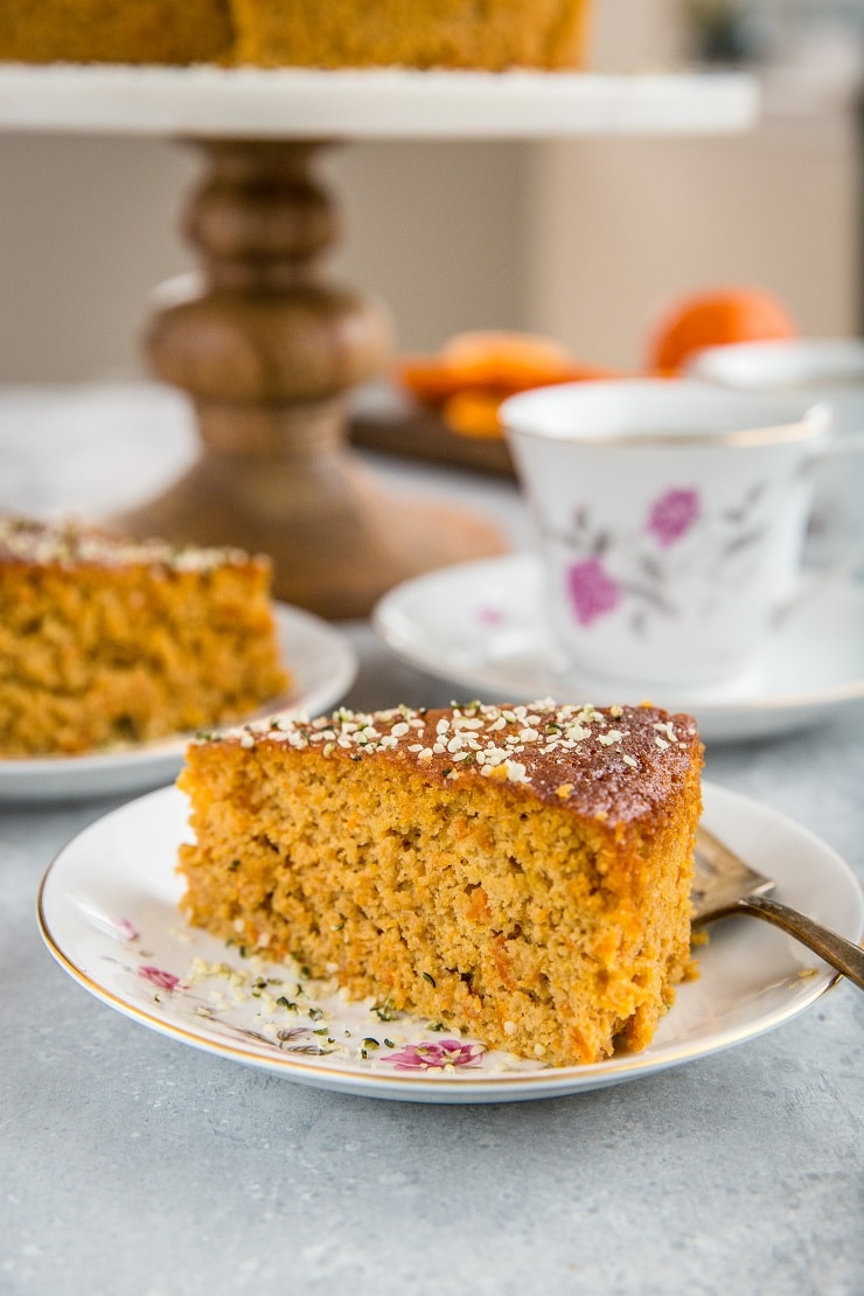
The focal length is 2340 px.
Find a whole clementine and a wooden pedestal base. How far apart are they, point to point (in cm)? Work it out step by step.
Whole clementine: at (715, 325), depth ≈ 85.6 cm
Wooden pedestal base: at (284, 397), depth ≈ 69.7 cm
Offset across the image ≈ 15.4 cm
Depth offset = 85.6 - 69.7 = 15.9 cm
Total distance = √(offset across the image² + depth offset²) = √(15.4² + 15.9²) = 22.1 cm
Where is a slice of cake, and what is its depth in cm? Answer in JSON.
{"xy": [462, 864], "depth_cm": 45.6}
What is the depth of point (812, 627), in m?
0.635
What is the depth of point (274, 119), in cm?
59.5
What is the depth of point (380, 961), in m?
0.468
